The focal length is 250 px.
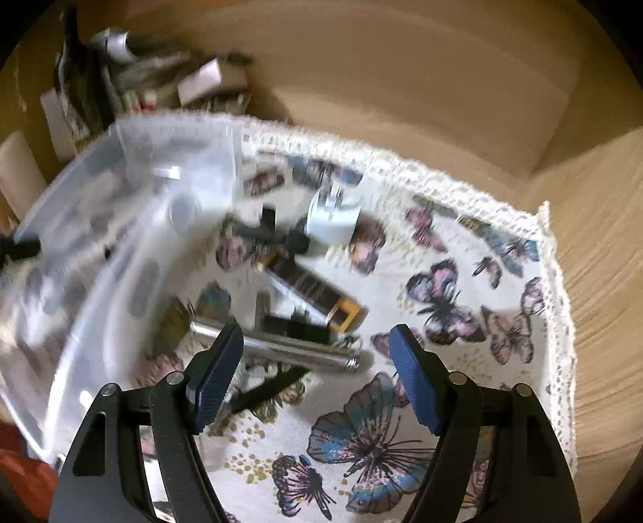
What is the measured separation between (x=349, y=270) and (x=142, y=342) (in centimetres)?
16.1

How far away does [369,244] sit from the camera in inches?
8.13

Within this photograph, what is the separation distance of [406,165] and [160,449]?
0.294 metres

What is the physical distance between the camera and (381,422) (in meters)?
0.130

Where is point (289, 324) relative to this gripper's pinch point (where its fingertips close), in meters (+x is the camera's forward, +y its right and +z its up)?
(0.032, -0.018, -0.001)

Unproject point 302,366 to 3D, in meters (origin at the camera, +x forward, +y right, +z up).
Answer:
(0.148, -0.007, -0.062)

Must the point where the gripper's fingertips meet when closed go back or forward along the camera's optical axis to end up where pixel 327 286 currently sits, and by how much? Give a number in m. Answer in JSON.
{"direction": "forward", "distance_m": 0.043}

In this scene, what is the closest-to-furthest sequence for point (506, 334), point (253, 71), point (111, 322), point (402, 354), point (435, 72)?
point (402, 354)
point (111, 322)
point (506, 334)
point (435, 72)
point (253, 71)

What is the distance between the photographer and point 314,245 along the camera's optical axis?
0.201 metres

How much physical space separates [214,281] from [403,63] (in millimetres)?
314

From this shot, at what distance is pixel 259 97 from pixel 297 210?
0.223m

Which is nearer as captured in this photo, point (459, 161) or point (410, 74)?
point (410, 74)

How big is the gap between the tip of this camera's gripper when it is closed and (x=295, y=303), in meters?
0.046

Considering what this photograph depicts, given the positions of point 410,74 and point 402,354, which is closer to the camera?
point 402,354

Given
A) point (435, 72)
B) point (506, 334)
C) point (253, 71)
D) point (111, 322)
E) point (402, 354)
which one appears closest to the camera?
point (402, 354)

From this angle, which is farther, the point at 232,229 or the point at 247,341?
the point at 232,229

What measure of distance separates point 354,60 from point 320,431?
0.370 meters

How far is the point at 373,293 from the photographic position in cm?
18.2

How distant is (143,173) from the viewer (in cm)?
22.6

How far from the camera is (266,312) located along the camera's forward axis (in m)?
0.165

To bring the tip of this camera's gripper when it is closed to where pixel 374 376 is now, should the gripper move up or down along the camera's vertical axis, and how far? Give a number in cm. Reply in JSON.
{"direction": "down", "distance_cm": 3.4}

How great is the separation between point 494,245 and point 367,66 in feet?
0.851

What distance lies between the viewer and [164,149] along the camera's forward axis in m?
0.195

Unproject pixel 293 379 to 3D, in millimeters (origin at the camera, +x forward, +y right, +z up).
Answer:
(143, -13, -69)

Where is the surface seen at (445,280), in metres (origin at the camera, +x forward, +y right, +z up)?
(0.194, 0.112, -0.011)

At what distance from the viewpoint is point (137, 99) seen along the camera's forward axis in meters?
0.213

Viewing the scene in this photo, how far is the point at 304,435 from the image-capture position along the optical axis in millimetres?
123
